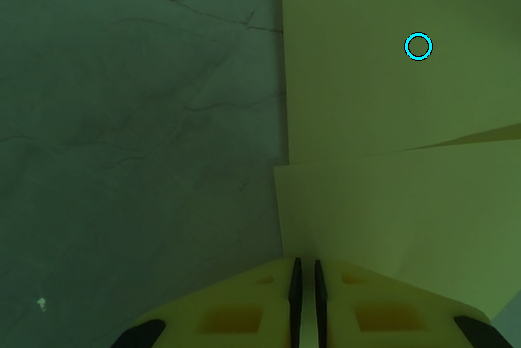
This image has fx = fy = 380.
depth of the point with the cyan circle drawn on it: 0.09 m.
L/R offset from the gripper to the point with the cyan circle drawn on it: Right: 0.03 m.
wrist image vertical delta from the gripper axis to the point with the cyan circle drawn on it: Up: 0.05 m.
